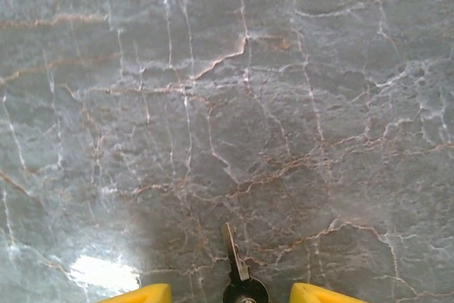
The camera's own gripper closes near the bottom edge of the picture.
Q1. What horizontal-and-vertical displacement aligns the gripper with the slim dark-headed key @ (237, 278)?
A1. 0.1 inches right and 0.2 inches up

